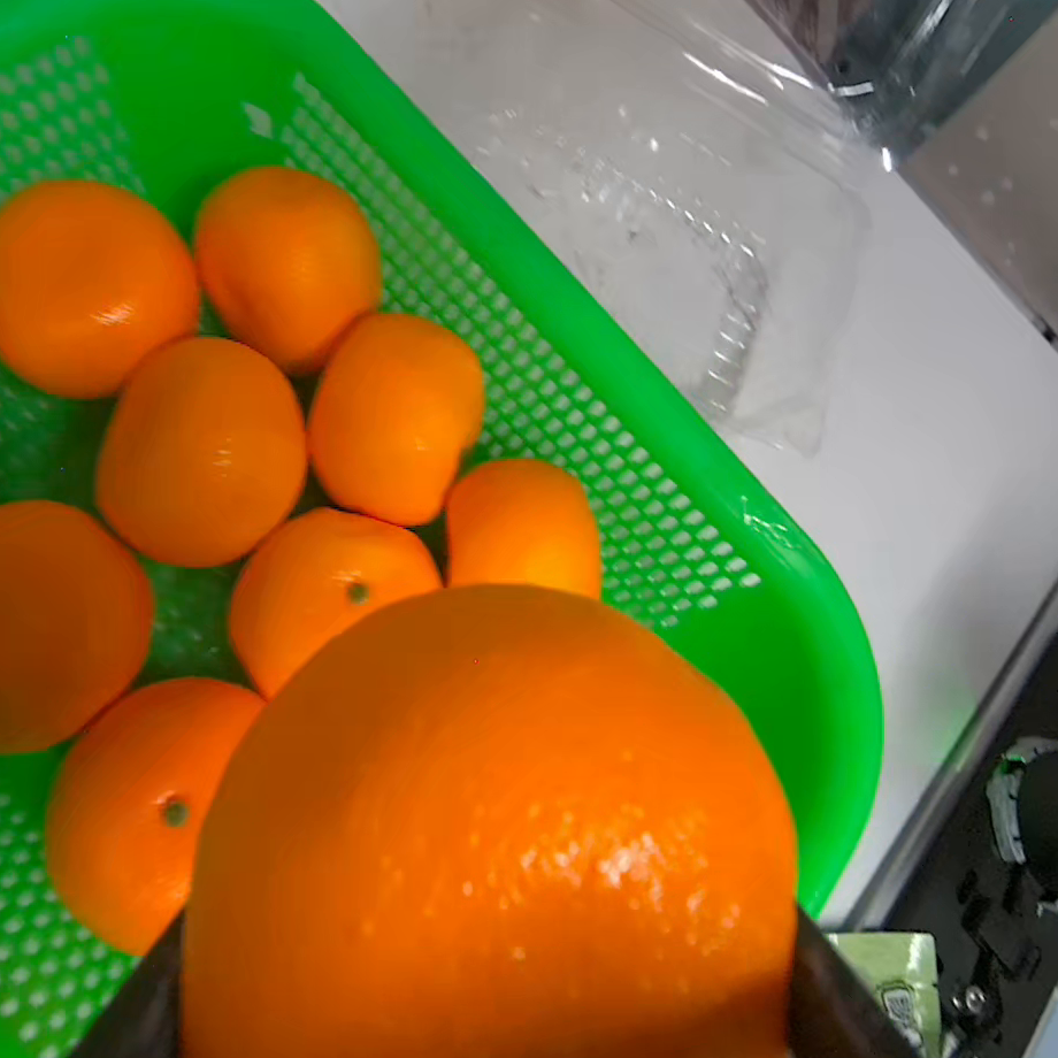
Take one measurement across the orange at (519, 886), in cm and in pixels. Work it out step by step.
Actual span ≈ 5.6 cm
Opposite edges: (193, 886), (795, 886)
Span in pixels = 795 - 193 = 602 px
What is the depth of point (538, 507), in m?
0.274
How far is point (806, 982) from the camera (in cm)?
7.0
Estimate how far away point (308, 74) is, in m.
0.285
